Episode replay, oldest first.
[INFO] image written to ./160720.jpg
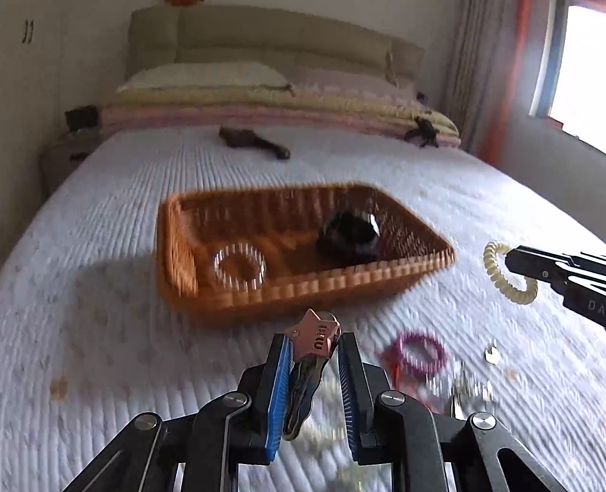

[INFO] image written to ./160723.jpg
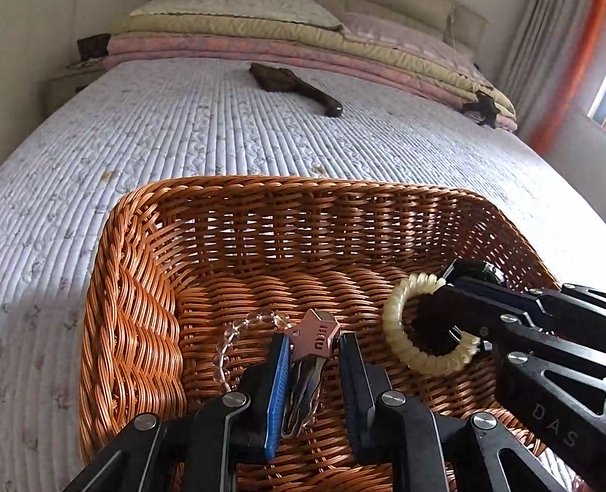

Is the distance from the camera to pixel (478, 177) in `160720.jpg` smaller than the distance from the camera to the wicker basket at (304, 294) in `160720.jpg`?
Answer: No.
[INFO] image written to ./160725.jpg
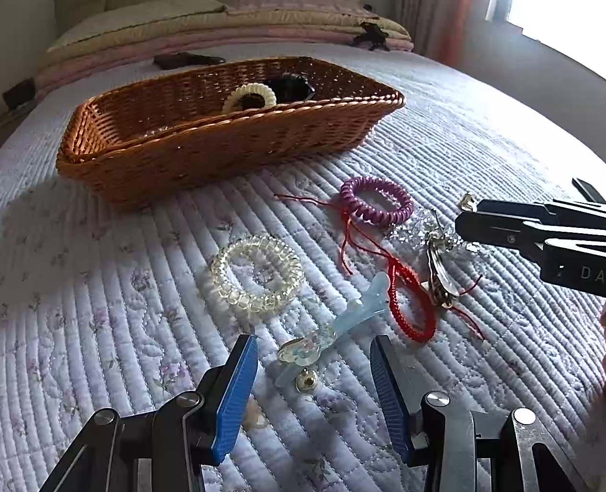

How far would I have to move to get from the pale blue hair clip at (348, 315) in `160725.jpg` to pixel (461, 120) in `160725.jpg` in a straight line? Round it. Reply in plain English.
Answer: Straight-line distance, the pale blue hair clip at (348, 315) in `160725.jpg` to pixel (461, 120) in `160725.jpg`: 18 inches.
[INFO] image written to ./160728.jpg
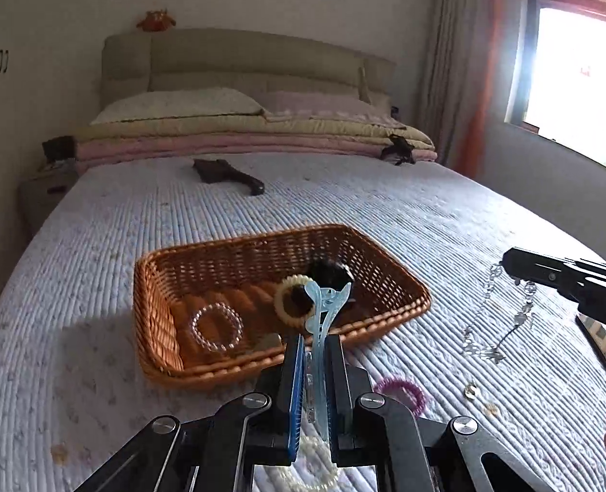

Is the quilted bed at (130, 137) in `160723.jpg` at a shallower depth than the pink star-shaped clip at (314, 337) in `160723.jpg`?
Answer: No.
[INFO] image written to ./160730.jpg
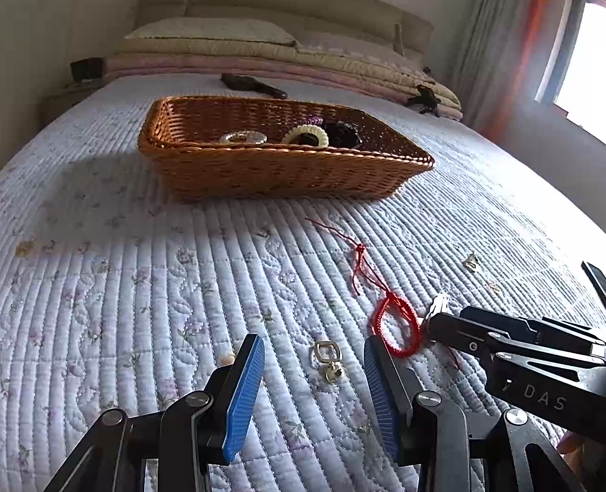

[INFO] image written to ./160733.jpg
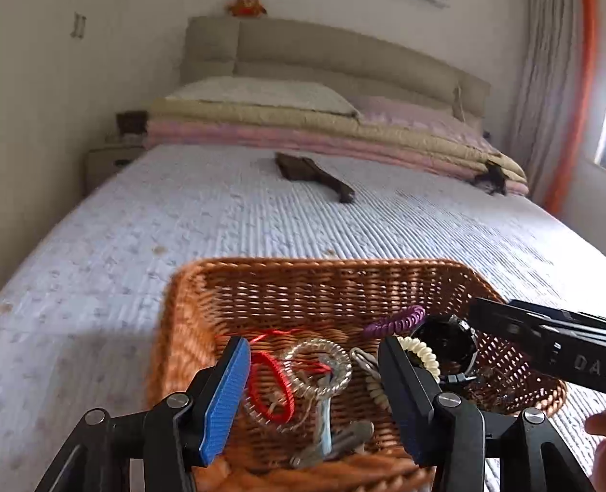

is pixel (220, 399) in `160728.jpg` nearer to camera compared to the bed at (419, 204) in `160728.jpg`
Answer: Yes.
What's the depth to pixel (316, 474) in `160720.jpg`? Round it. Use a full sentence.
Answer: The distance between the lens and pixel (316, 474) in `160720.jpg` is 6 inches.
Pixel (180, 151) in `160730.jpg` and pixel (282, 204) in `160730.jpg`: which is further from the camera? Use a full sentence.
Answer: Of pixel (180, 151) in `160730.jpg` and pixel (282, 204) in `160730.jpg`, the camera is farther from pixel (282, 204) in `160730.jpg`.
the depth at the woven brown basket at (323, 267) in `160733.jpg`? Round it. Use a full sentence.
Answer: The woven brown basket at (323, 267) in `160733.jpg` has a depth from the camera of 10 inches.
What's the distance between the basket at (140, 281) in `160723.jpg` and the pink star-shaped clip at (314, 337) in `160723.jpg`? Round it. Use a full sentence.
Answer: distance from the basket at (140, 281) in `160723.jpg` to the pink star-shaped clip at (314, 337) in `160723.jpg` is roughly 3 inches
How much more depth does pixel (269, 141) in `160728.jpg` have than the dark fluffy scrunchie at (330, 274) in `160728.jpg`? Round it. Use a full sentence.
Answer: Depth-wise, pixel (269, 141) in `160728.jpg` exceeds the dark fluffy scrunchie at (330, 274) in `160728.jpg` by 31 inches.
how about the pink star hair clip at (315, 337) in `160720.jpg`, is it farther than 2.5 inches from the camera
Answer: Yes.
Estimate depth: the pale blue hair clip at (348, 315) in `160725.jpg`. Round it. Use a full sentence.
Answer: In camera coordinates, the pale blue hair clip at (348, 315) in `160725.jpg` has a depth of 6 inches.
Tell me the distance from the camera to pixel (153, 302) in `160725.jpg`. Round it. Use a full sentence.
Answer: Relative to the camera, pixel (153, 302) in `160725.jpg` sits at a depth of 6 inches.
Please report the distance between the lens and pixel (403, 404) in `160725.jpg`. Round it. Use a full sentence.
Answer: Pixel (403, 404) in `160725.jpg` lies at roughly 3 inches from the camera.
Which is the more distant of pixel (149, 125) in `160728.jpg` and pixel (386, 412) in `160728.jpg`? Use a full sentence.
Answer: Checking pixel (149, 125) in `160728.jpg` against pixel (386, 412) in `160728.jpg`, the farther from the camera turns out to be pixel (149, 125) in `160728.jpg`.
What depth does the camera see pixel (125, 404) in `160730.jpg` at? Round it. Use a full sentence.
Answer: Seen from the camera, pixel (125, 404) in `160730.jpg` lies at a depth of 4 inches.
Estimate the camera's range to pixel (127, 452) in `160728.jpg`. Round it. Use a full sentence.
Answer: Seen from the camera, pixel (127, 452) in `160728.jpg` lies at a depth of 2 inches.
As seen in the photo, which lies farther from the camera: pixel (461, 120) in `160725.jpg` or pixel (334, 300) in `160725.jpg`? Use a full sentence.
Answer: Ranking pixel (461, 120) in `160725.jpg` and pixel (334, 300) in `160725.jpg` by depth, the farther comes out as pixel (461, 120) in `160725.jpg`.
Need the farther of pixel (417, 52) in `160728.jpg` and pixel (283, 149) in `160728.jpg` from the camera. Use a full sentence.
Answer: Out of pixel (417, 52) in `160728.jpg` and pixel (283, 149) in `160728.jpg`, the one further from the camera is pixel (417, 52) in `160728.jpg`.
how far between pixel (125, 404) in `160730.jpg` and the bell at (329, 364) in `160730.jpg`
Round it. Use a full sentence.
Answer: The distance from pixel (125, 404) in `160730.jpg` to the bell at (329, 364) in `160730.jpg` is 4 inches.
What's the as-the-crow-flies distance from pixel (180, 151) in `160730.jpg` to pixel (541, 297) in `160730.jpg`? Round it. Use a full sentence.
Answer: The Euclidean distance from pixel (180, 151) in `160730.jpg` to pixel (541, 297) in `160730.jpg` measures 14 inches.
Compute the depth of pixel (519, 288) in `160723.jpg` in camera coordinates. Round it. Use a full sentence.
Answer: Pixel (519, 288) in `160723.jpg` sits 7 inches from the camera.
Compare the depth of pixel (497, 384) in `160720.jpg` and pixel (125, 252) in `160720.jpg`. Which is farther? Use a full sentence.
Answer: Measured from the camera, the farther of pixel (497, 384) in `160720.jpg` and pixel (125, 252) in `160720.jpg` is pixel (125, 252) in `160720.jpg`.
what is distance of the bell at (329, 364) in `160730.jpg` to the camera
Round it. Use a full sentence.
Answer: The bell at (329, 364) in `160730.jpg` lies at roughly 6 inches from the camera.
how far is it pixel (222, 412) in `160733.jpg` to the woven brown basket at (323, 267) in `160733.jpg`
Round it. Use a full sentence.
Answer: The actual distance between pixel (222, 412) in `160733.jpg` and the woven brown basket at (323, 267) in `160733.jpg` is close to 7 inches.
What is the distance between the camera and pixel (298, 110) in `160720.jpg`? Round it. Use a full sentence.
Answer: From the lens, pixel (298, 110) in `160720.jpg` is about 44 inches away.
